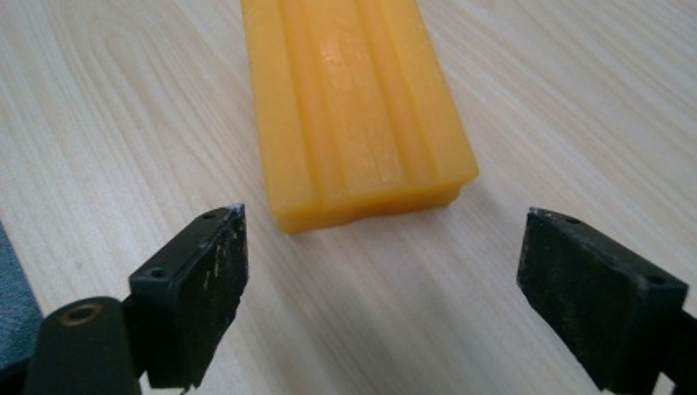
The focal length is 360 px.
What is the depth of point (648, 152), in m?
0.17
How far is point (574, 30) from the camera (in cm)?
18.6
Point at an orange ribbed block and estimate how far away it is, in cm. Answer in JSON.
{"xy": [367, 152], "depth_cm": 12.4}
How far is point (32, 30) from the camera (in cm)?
17.0
